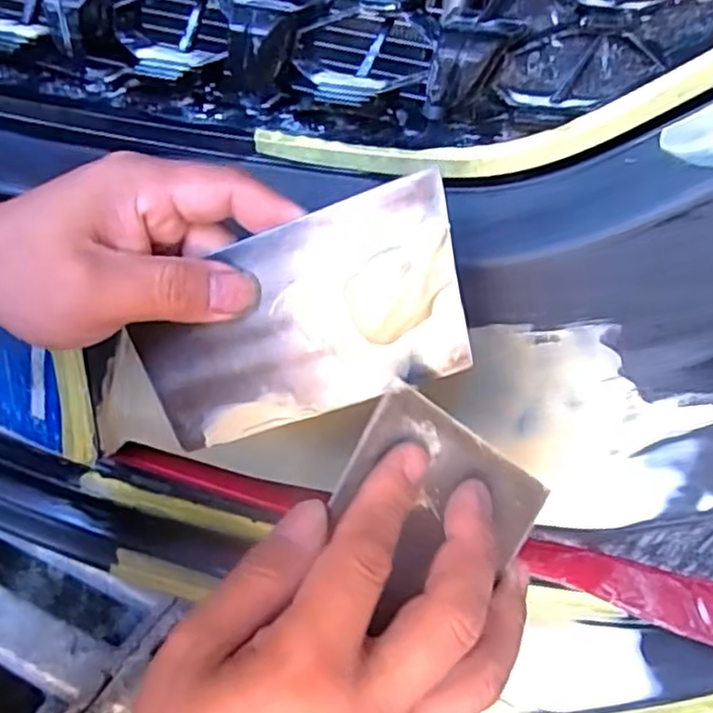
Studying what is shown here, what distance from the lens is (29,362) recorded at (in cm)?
37.9

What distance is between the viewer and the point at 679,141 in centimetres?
28.5

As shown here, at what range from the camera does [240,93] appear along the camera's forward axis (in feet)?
1.134

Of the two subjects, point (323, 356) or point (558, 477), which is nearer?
point (323, 356)

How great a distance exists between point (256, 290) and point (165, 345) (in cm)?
4.6

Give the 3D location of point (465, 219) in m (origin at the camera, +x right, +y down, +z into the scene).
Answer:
(0.051, -0.064, 0.315)

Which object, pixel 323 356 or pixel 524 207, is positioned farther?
pixel 524 207

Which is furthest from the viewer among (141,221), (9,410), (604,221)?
(9,410)

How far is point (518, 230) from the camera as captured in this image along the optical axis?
0.304m

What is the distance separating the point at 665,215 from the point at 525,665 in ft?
1.052

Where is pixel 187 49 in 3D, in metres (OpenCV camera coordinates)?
(-0.084, -0.153, 0.336)

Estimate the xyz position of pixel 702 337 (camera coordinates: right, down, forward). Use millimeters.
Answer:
(163, -9, 317)

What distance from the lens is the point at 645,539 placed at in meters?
0.406

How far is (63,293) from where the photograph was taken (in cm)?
23.1

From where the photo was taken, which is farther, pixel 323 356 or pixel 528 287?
pixel 528 287

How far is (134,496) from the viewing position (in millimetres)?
524

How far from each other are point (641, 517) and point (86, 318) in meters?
0.293

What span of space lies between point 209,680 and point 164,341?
130mm

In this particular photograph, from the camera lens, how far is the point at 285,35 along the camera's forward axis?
1.001 feet

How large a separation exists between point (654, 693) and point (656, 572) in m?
0.102

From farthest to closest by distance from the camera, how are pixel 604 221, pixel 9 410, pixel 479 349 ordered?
1. pixel 9 410
2. pixel 479 349
3. pixel 604 221

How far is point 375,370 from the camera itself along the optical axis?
10.17 inches

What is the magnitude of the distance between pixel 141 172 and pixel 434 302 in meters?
0.113
